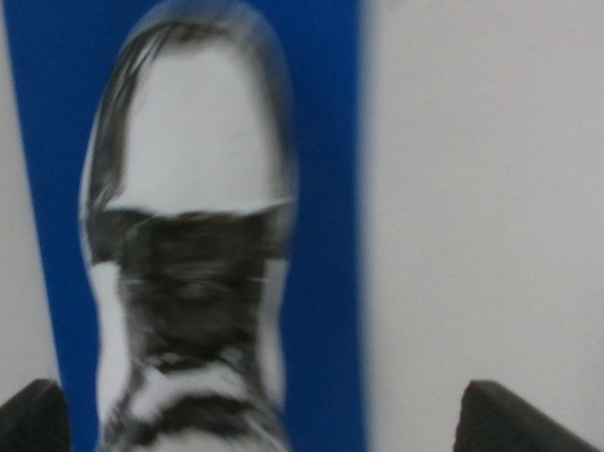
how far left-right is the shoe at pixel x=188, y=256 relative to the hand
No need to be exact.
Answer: About 17 millimetres left.
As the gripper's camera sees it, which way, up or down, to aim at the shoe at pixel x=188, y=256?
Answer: Shift up, then it points at the shoe at pixel x=188, y=256.
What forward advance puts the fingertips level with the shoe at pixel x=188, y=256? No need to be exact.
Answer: 50 millimetres forward.
